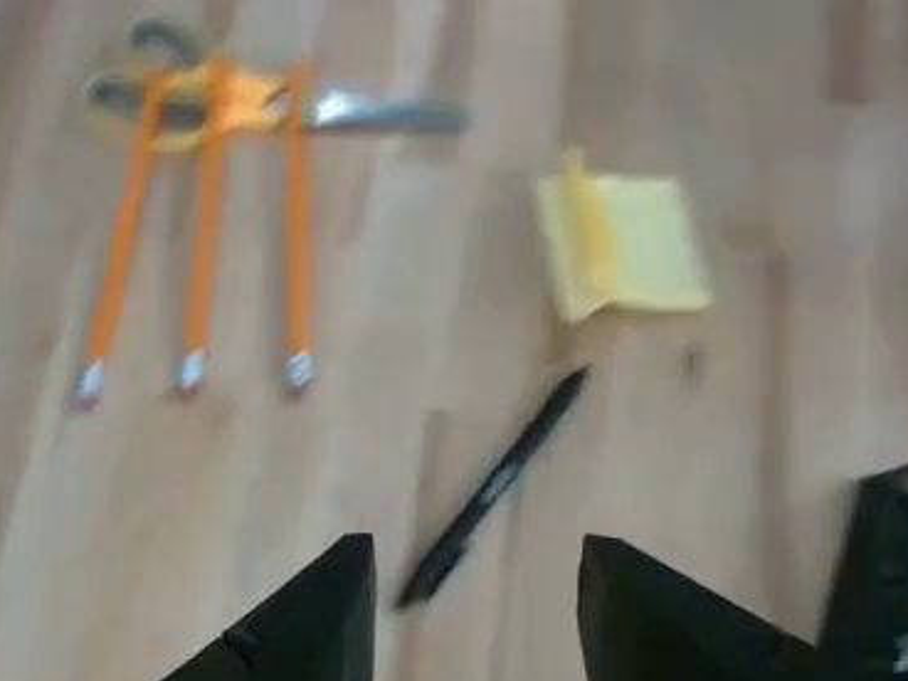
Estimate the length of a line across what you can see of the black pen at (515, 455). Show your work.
Real span: about 13.6 cm
Edge pixels: (406, 606), (577, 370)
Span in pixels = sqrt((577 - 406)^2 + (606 - 370)^2) = 291 px
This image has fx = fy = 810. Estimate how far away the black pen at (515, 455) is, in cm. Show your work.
Distance from the camera = focal length * real span / span in pixels = 810 * 13.6 / 291 = 37.9 cm
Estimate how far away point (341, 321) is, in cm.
38.8
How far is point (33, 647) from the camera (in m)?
0.343
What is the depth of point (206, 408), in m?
0.374
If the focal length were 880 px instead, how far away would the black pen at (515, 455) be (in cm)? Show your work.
Distance from the camera = focal length * real span / span in pixels = 880 * 13.6 / 291 = 41.1 cm
